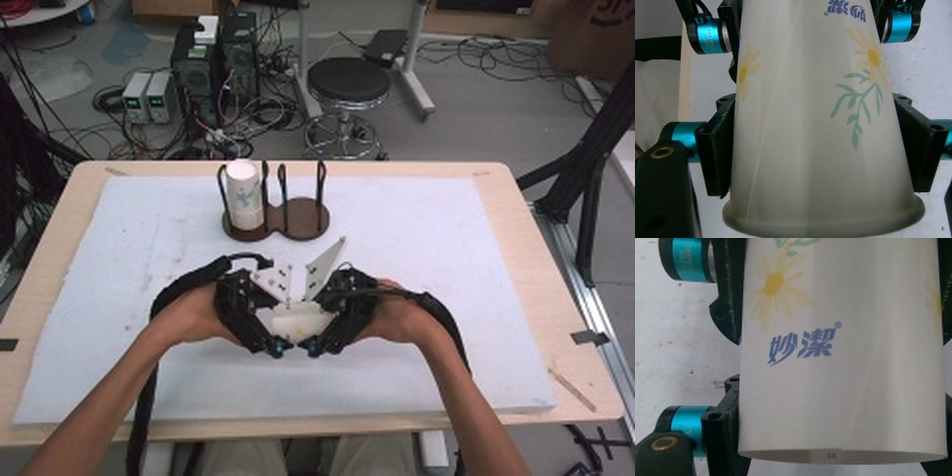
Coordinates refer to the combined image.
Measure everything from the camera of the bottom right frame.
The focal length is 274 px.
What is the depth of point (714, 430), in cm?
6.9
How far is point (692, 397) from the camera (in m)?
0.178
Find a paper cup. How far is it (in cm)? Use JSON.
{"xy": [841, 357], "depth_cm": 4.9}
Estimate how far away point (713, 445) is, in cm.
7.0
